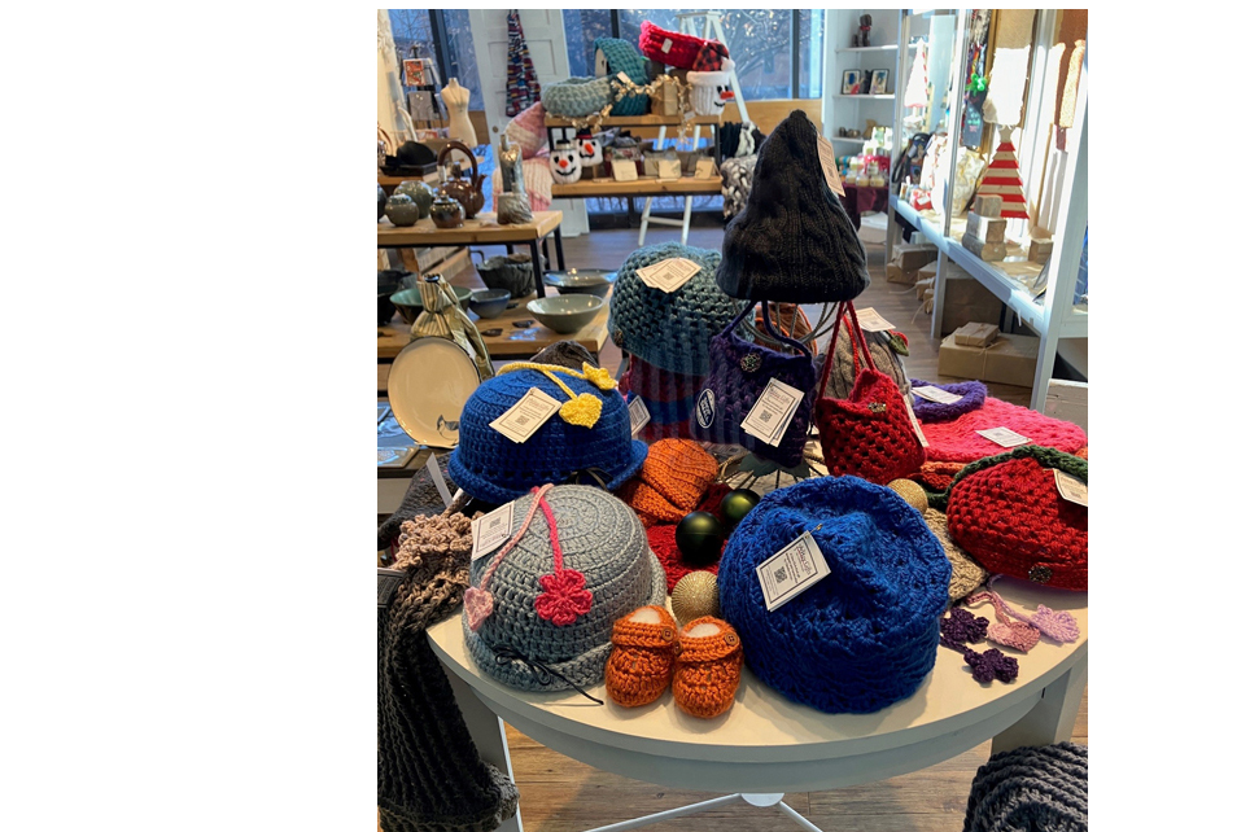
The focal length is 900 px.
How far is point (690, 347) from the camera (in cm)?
129.5
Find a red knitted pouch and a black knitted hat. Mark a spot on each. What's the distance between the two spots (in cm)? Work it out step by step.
Red knitted pouch: at (865, 417), depth ≈ 114.9 cm
Black knitted hat: at (791, 230), depth ≈ 108.8 cm
Offset across the image ≈ 24.5 cm
Depth offset = 114.9 − 108.8 = 6.1 cm
Distance = √(offset across the image² + depth offset²) = √(24.5² + 6.1²) = 25.2 cm
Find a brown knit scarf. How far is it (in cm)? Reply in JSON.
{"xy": [427, 709], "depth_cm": 109.1}
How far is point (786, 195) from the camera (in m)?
1.089
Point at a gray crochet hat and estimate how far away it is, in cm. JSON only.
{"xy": [571, 594], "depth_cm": 92.0}
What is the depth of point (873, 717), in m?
0.915
